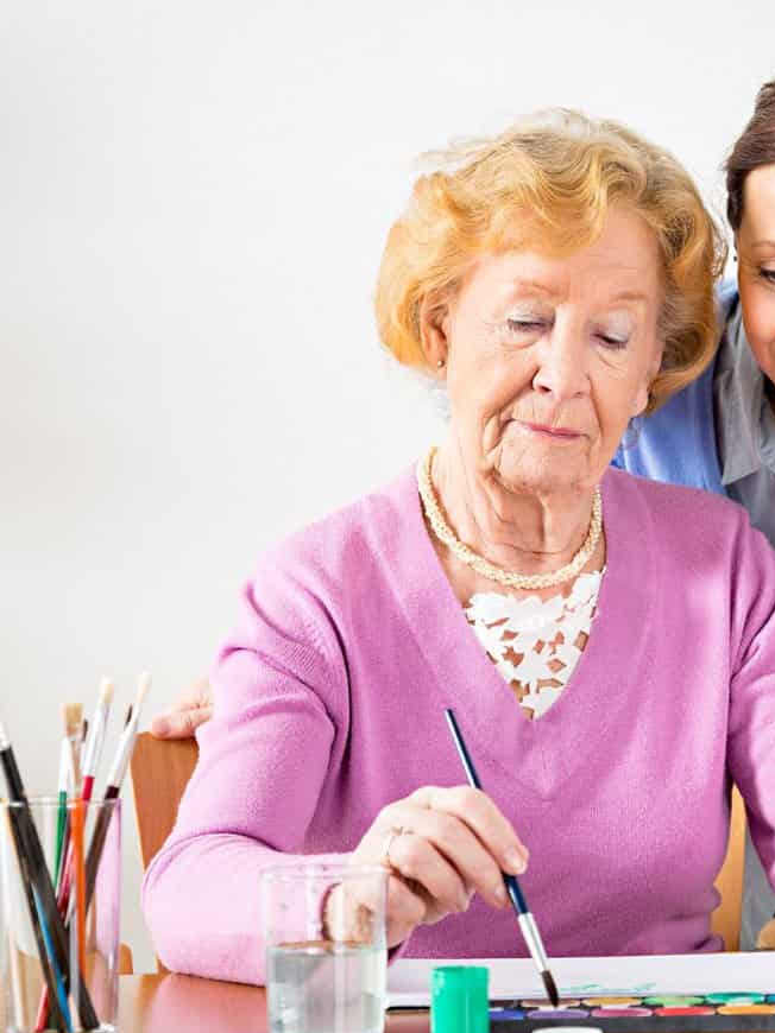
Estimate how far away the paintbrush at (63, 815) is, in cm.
180.5
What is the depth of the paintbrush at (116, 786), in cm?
182.0
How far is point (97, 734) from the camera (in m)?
1.848
